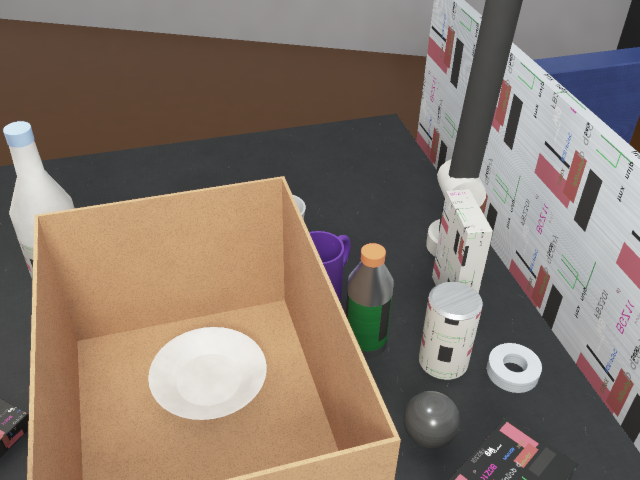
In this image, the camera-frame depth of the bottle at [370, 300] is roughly eighty-six centimetres.
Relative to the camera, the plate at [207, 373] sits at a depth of ninety centimetres.
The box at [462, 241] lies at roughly ninety-one centimetres from the camera.
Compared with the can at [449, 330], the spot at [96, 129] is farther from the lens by one hundred ninety-one centimetres.
